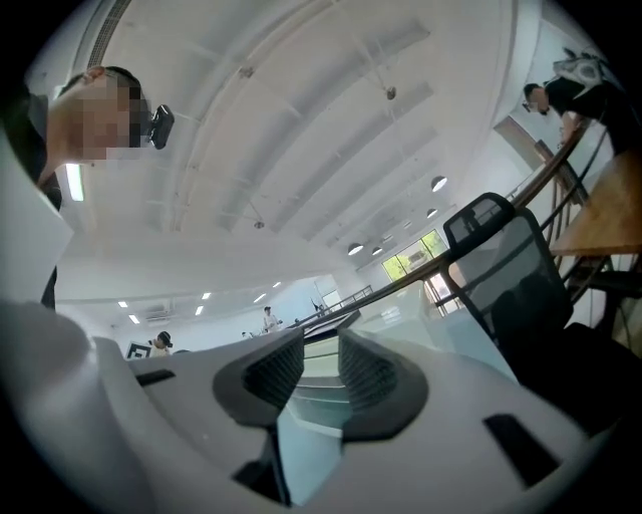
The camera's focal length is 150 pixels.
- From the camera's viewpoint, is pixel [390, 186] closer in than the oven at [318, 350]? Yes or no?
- no
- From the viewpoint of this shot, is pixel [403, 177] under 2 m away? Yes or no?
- no
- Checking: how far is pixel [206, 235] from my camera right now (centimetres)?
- Depth: 280.9 cm.
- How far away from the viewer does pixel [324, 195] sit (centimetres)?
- Looks like 377.4 cm.
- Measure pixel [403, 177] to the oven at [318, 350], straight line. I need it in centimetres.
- They're about 516.2 cm apart.
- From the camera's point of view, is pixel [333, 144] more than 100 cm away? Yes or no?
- yes
